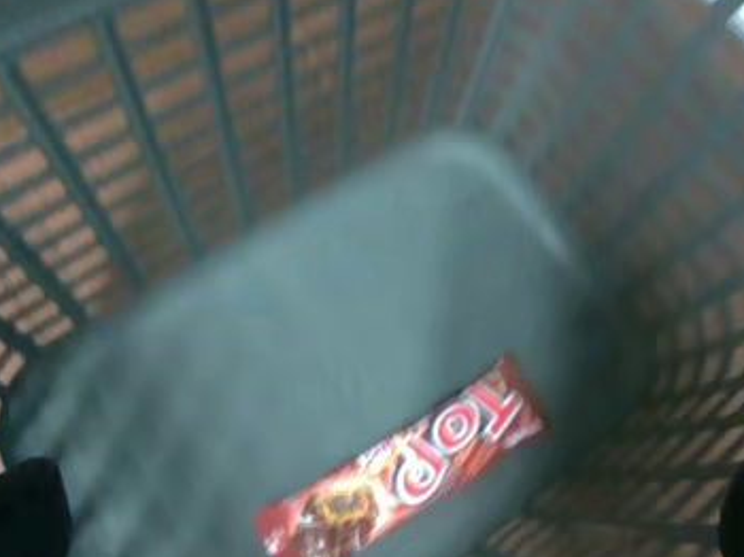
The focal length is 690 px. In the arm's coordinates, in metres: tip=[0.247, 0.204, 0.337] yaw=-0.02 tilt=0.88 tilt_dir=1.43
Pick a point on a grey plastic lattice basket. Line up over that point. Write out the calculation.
Grey plastic lattice basket: at (704, 198)
Where the gripper would land: (303, 544)
Offset right in the image: about 0.193 m
Offset up in the image: about 0.167 m
Image right, in the arm's axes = (cos(yaw), sin(yaw)) = (cos(-0.02), sin(-0.02)) = (1.000, -0.020)
Image up, in the arm's axes = (-sin(yaw), cos(yaw)) = (0.020, 1.000)
Move = offset right * image right + offset up * image up = 0.193 * (1.000, -0.020) + 0.167 * (0.020, 1.000) = (0.196, 0.163) m
Target = tip + move = (0.247, 0.204) + (0.196, 0.163) = (0.443, 0.367) m
Distance to move = sqrt(0.196^2 + 0.163^2) = 0.255 m
Lined up to begin with (within 0.02 m)? 0.255 >= 0.02, so no
